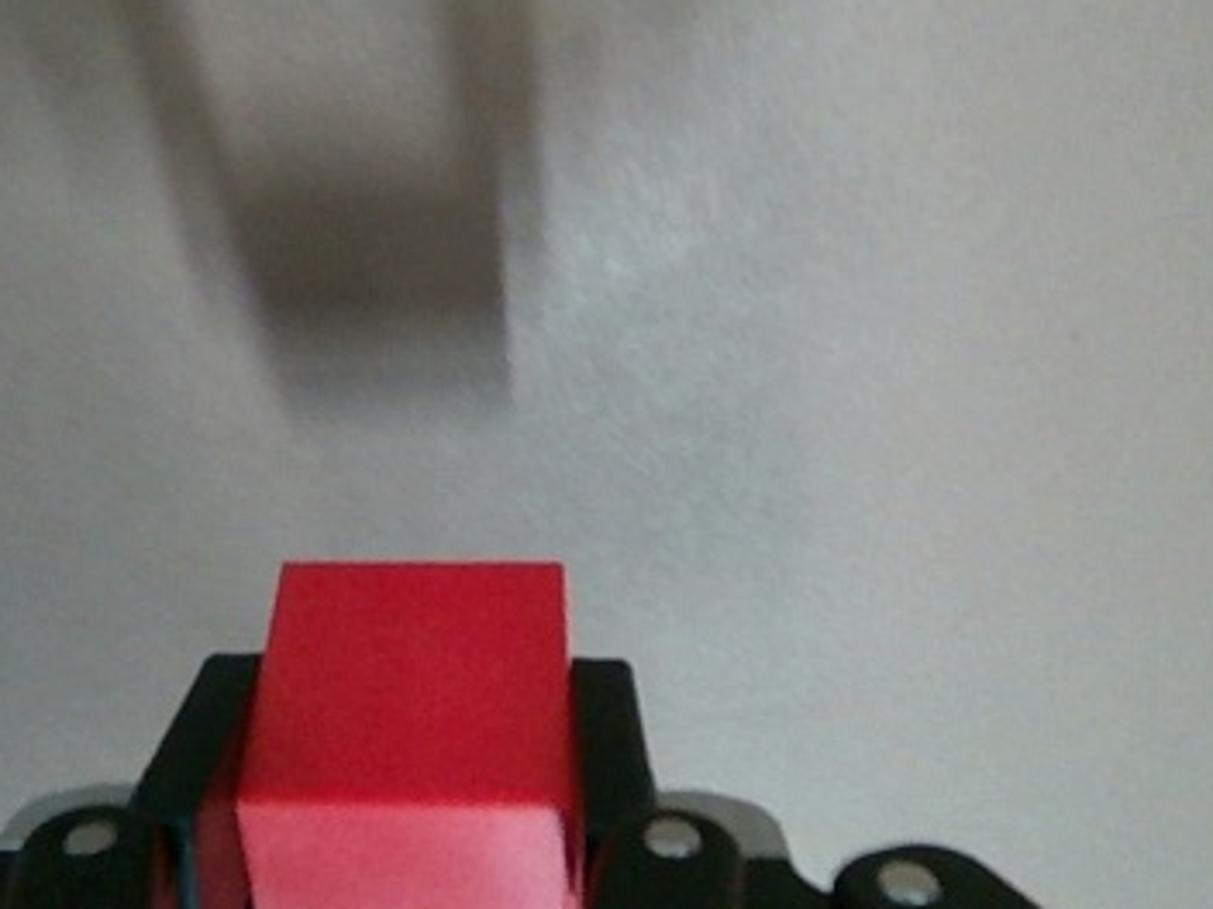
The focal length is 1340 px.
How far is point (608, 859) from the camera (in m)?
0.12
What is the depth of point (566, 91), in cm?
17.3
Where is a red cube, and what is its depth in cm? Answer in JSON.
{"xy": [411, 776], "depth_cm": 12.8}
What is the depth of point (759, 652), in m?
0.24
